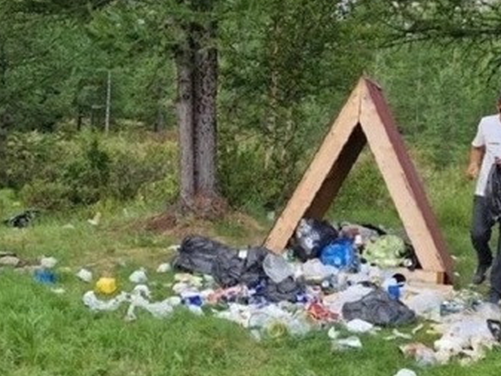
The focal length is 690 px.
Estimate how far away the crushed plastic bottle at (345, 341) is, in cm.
458.6
